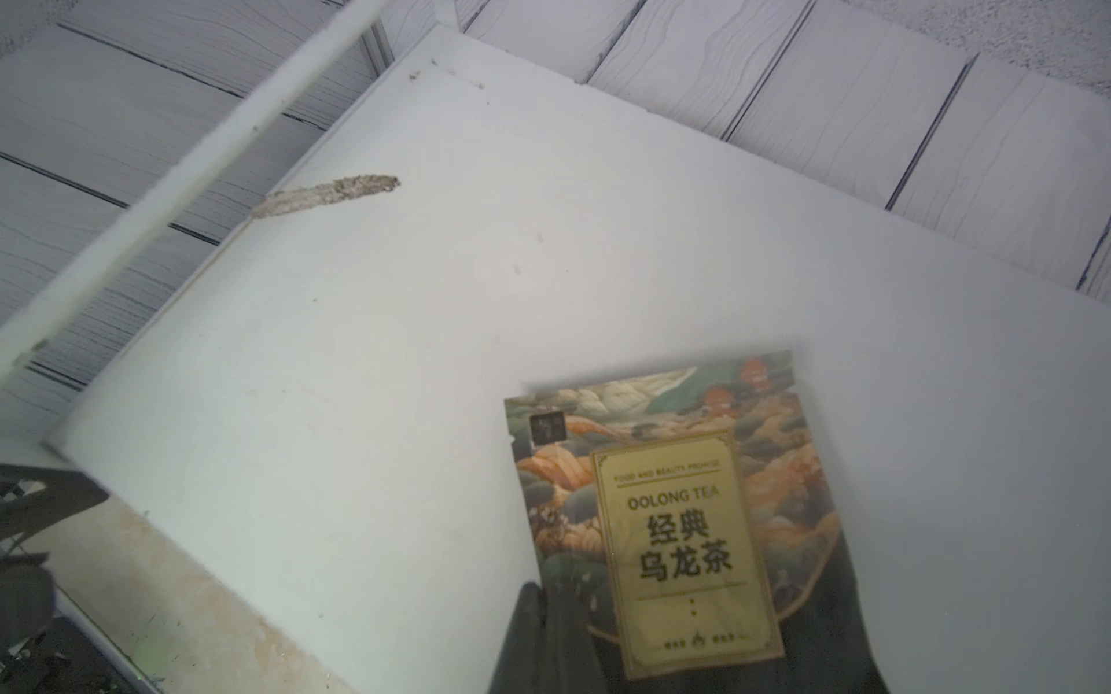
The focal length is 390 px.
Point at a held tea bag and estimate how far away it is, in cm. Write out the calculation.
Location: (674, 512)
Edges: (542, 580), (837, 513)
Size in pixels = sqrt((837 - 542)**2 + (580 - 513)**2) = 303 px
Physical size ~ 7.9 cm
Distance = focal length * physical size / size in pixels = 390 * 7.9 / 303 = 10.2 cm
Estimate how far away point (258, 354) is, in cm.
12.2
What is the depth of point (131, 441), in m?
0.113
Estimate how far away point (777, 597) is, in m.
0.095
